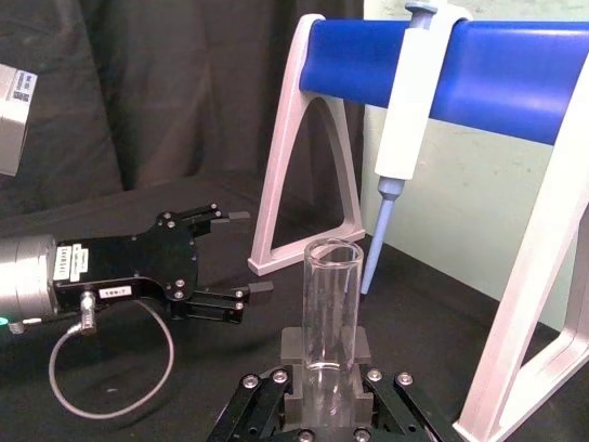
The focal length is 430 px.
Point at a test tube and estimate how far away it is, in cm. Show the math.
Location: (324, 285)
Opposite edges: (303, 332), (355, 333)
Size in pixels = √((355 − 303)² + (333 − 332)²) = 52 px
Physical size ≈ 1.7 cm
Distance = focal length × physical size ÷ size in pixels = 430 × 1.7 ÷ 52 = 14.1 cm
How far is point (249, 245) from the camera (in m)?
0.55
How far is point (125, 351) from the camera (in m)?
0.38
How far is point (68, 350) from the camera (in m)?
0.38
